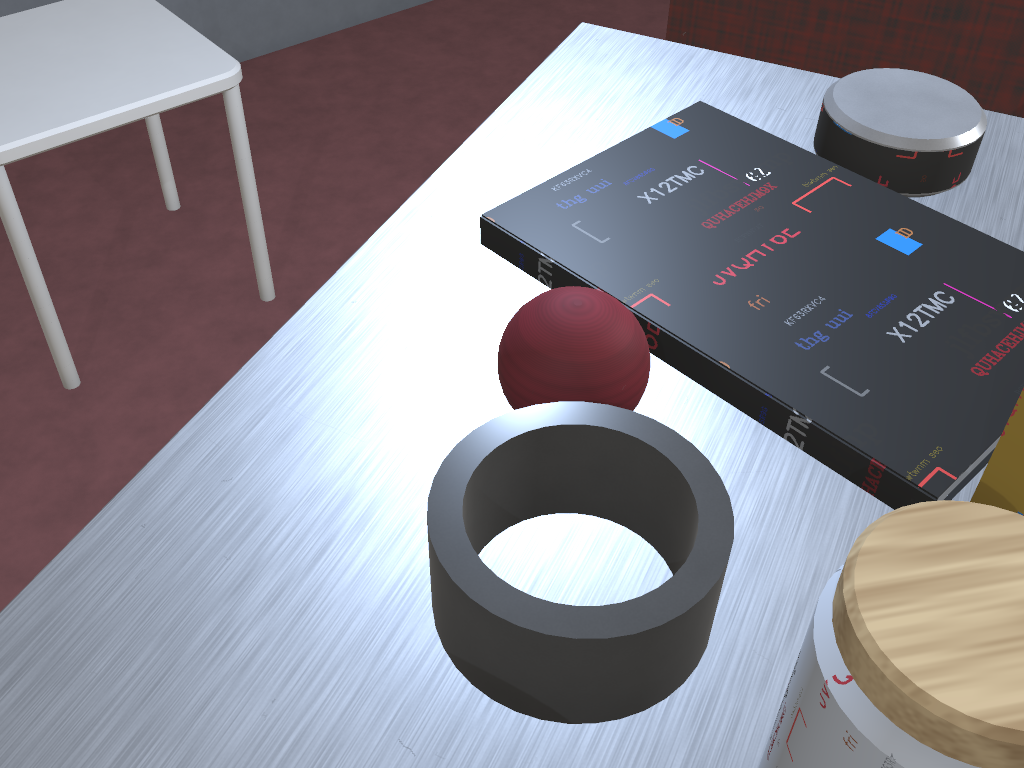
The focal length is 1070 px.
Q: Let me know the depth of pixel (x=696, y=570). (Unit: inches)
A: It's about 12.9 inches away.
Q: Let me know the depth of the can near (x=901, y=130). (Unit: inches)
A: It's about 21.6 inches away.
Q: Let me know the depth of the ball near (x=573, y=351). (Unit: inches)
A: It's about 15.5 inches away.
